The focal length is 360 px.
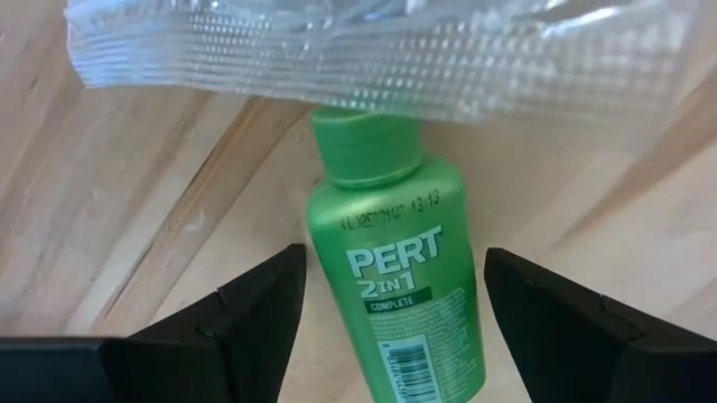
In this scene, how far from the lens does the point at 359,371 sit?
0.124m

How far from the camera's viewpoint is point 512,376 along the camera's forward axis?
0.473 feet

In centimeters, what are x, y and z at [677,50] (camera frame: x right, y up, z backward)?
(8.0, 3.9, -9.1)

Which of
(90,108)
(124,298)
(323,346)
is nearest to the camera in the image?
(90,108)

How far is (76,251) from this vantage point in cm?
8.4

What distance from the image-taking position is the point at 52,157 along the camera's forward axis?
0.074 meters

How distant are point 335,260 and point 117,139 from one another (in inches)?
2.06

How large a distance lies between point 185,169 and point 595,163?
10.8 cm

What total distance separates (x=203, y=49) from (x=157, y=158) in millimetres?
25

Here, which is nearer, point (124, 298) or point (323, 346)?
point (124, 298)

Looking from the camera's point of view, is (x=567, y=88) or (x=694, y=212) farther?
(x=694, y=212)

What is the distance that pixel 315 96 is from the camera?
3.06 inches

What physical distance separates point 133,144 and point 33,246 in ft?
0.115

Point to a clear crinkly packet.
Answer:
(370,56)

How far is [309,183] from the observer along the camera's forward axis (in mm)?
88

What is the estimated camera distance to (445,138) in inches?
3.52

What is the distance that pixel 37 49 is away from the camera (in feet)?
0.213

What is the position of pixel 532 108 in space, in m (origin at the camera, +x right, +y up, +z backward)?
(0.043, 0.024, -0.090)
